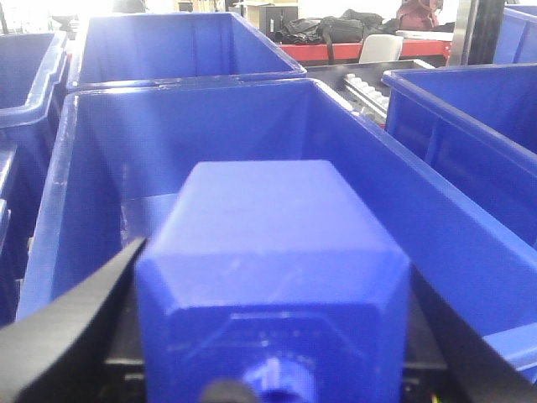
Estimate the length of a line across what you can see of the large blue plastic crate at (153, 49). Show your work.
Actual size ≈ 33.5 cm
Edge pixels: (74, 54), (273, 42)
Apparent size = sqrt((273 - 74)^2 + (54 - 42)^2) = 199 px
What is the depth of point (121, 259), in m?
0.100
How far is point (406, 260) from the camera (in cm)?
7.2
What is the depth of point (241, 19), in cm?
92.2
